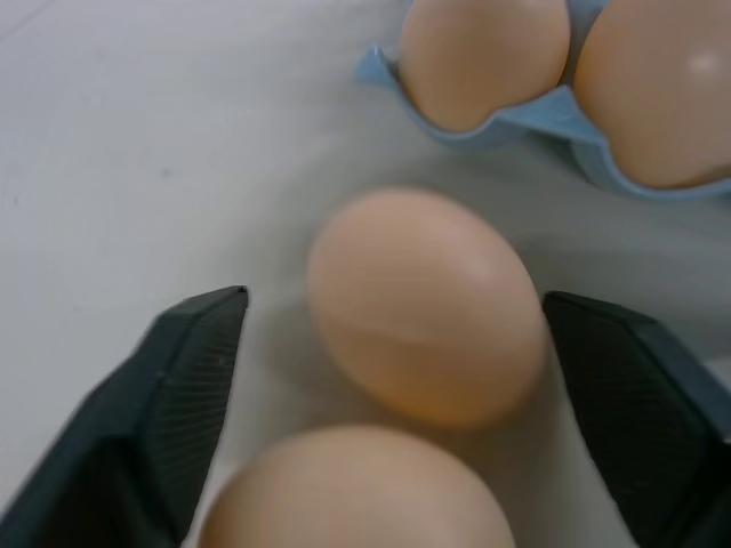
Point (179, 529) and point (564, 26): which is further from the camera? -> point (564, 26)
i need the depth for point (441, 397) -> 8.1 cm
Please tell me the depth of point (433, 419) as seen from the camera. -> 8.4 cm
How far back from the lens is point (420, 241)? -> 8.5 cm
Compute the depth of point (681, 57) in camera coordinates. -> 8.3 cm
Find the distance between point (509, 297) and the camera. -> 8.1 cm
